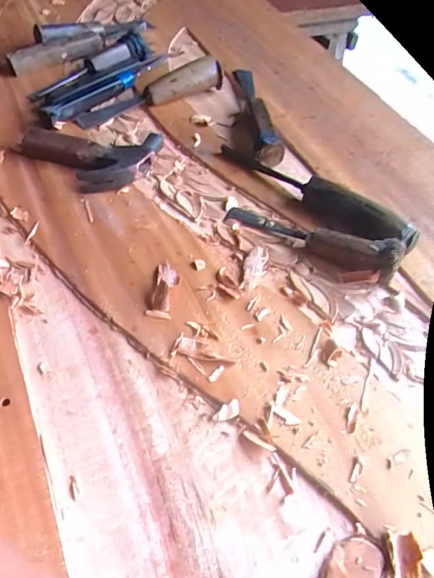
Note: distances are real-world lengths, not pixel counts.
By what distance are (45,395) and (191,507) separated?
142mm

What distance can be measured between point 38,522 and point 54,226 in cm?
26.9

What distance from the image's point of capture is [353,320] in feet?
1.24

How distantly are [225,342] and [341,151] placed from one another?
12.47 inches

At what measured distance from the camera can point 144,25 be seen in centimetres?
65.3

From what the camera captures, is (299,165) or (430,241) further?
(299,165)

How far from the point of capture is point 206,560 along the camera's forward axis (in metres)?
0.27

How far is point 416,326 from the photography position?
14.87 inches

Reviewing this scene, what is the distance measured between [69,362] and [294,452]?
0.20 m

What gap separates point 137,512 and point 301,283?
243 mm

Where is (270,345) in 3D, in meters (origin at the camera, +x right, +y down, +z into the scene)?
(0.047, 0.050, 0.358)

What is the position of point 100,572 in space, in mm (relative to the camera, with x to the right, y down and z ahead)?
(-74, 182, 261)

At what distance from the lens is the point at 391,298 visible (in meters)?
0.39

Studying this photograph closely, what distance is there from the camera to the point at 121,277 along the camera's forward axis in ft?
1.28

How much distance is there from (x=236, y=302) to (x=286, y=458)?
14.1cm

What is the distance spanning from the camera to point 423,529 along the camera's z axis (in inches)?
11.15

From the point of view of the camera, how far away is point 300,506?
0.951 feet

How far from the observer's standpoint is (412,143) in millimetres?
530

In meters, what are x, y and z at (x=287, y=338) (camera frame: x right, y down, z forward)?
(0.062, 0.044, 0.362)

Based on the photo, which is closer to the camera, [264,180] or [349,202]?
[349,202]

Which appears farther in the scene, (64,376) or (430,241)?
(430,241)

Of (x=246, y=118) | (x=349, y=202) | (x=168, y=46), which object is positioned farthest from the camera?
(x=168, y=46)

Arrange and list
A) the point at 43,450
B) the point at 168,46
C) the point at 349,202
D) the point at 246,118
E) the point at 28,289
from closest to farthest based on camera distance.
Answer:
1. the point at 43,450
2. the point at 28,289
3. the point at 349,202
4. the point at 246,118
5. the point at 168,46
